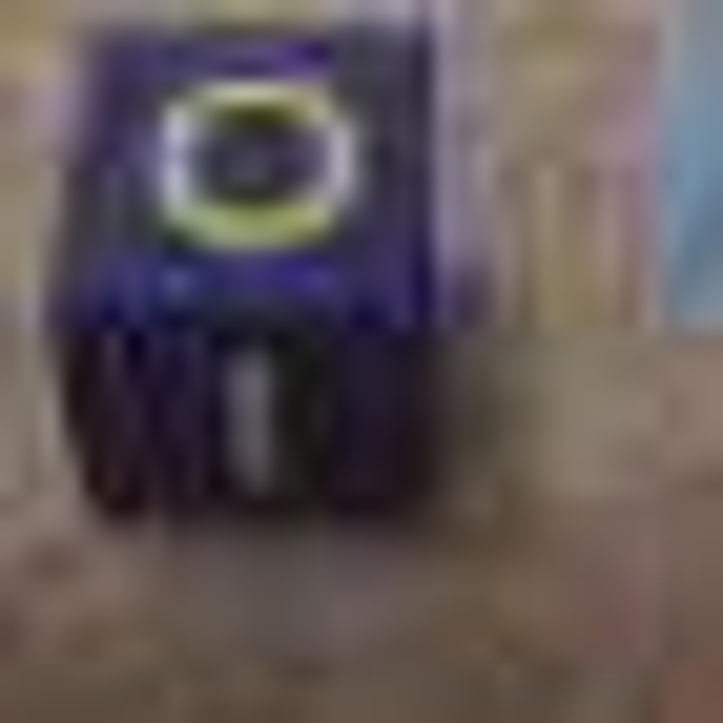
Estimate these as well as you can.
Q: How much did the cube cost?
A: The photo can't tell me that.
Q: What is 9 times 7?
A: 63
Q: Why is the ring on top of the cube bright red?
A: It's yellow-green, not red.
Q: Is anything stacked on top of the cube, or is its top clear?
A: Its top is clear.
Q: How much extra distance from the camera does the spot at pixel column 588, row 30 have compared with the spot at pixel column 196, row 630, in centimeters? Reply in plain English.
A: Seen from the camera, the spot at pixel column 588, row 30 lies further off than the spot at pixel column 196, row 630 by about 4.9 cm.
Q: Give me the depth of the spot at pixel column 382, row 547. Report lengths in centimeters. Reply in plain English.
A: Relative to the camera, the spot at pixel column 382, row 547 sits at a depth of 21.4 cm.
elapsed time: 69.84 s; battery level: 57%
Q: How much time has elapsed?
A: The elapsed time is 69.84 s.
